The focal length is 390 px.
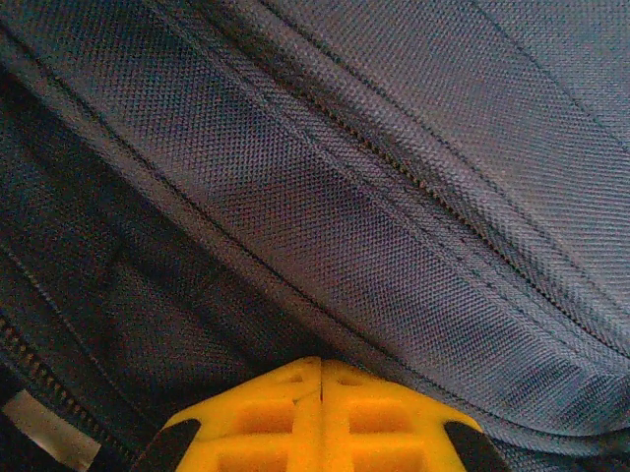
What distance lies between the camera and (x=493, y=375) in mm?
95

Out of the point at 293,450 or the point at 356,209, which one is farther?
the point at 356,209

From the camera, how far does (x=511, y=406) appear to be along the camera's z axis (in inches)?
3.85

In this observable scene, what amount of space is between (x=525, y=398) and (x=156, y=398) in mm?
91

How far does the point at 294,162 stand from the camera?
83 millimetres

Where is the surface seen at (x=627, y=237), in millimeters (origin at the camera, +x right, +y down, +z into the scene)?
(80, 0, 98)

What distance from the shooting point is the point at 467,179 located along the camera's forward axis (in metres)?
0.086

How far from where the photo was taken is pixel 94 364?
0.089 m

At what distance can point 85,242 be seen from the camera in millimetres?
89

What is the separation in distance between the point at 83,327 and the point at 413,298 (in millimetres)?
76

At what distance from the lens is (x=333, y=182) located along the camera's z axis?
0.279 ft

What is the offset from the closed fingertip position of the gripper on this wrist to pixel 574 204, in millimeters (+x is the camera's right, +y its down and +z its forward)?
(63, -43, 1)

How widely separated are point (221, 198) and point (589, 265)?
0.288 feet

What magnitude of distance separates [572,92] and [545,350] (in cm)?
6.5

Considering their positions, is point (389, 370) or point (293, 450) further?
point (389, 370)

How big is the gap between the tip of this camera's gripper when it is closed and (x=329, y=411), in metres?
0.027

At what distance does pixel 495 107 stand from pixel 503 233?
3.1 centimetres

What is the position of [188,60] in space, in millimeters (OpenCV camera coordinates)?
(-25, -36, 79)

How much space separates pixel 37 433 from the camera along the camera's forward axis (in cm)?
8.8

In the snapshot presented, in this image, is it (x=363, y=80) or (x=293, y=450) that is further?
(x=363, y=80)

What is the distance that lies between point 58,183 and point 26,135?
0.012m

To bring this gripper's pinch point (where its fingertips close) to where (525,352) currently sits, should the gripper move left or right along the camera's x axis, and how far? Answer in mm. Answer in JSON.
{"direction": "right", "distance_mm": 50}

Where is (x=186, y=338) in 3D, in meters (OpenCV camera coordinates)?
(-0.030, 0.024, 0.091)

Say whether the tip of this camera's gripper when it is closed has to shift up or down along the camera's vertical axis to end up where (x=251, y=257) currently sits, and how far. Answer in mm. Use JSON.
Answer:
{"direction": "up", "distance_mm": 30}

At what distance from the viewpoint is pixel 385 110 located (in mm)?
83
